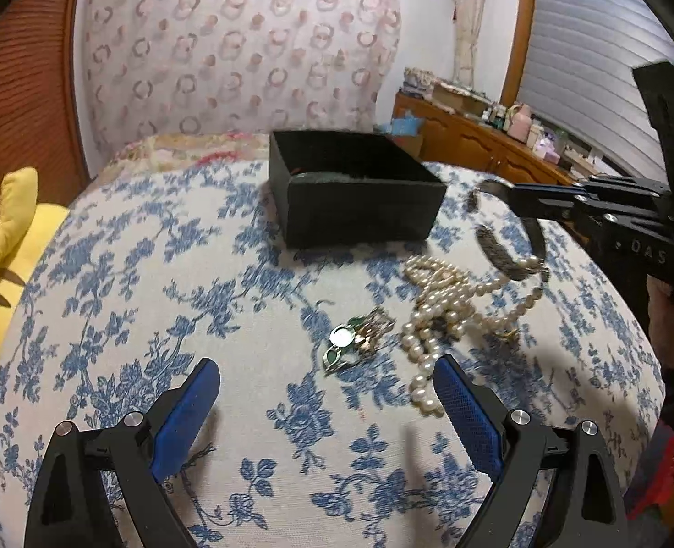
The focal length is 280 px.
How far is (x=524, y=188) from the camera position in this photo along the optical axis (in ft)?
0.449

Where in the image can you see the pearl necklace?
(447, 309)

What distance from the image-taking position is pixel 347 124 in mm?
2030

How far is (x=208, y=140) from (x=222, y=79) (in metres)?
0.782

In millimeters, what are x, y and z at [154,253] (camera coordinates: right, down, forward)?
(-143, -17, 189)

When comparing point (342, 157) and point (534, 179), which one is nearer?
point (342, 157)

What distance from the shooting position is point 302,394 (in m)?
0.133

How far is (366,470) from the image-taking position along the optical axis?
0.108 meters

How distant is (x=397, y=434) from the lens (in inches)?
4.83

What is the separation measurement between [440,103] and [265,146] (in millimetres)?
1279

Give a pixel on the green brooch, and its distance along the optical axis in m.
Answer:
(344, 339), 0.158 m

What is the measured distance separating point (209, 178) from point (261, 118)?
1.881 metres

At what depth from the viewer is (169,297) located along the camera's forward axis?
162 mm

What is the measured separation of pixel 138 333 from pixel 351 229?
167 mm

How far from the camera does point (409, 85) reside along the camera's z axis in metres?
1.870

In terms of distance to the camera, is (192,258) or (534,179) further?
(534,179)

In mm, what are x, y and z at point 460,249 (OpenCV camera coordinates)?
(116, -23, 246)

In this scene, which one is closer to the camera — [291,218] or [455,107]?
[291,218]

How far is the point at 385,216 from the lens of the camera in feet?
0.697
